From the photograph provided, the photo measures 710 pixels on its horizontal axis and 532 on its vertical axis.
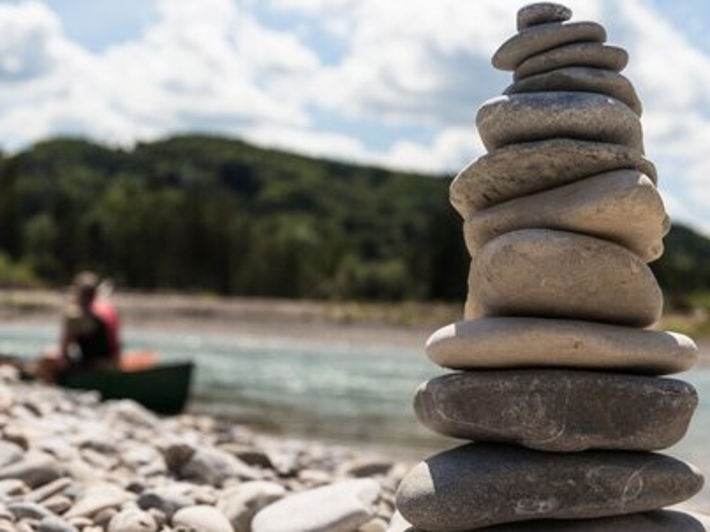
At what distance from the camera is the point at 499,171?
17.7 ft

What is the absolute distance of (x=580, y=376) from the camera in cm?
511

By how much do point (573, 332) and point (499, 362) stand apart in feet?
1.26

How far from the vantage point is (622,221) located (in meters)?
5.08

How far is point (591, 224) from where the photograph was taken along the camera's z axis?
511 cm

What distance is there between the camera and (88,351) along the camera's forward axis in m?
15.0

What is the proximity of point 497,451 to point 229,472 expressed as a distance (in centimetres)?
318

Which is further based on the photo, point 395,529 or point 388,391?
point 388,391

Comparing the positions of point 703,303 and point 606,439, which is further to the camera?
point 703,303

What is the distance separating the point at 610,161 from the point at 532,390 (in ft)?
3.66

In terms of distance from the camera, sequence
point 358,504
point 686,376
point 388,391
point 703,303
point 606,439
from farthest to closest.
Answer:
point 703,303
point 686,376
point 388,391
point 358,504
point 606,439

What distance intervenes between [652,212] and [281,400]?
17530 millimetres

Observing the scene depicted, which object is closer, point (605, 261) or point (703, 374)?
point (605, 261)

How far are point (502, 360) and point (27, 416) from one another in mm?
5590

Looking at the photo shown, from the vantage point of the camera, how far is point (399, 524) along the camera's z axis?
5656 millimetres

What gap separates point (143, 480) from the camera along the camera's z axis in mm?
7522

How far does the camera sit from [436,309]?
2313 inches

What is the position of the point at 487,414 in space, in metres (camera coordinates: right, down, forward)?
(0.61, 0.68, 5.17)

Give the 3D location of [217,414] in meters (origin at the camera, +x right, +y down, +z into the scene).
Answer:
(-2.27, 2.46, 18.79)

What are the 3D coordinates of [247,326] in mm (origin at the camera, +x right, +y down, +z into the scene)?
(-4694, 2664, 49773)

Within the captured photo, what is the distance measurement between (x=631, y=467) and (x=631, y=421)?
22 cm

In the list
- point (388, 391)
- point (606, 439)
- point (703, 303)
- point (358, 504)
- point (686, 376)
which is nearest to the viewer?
point (606, 439)

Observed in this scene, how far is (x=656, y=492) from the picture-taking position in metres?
5.21
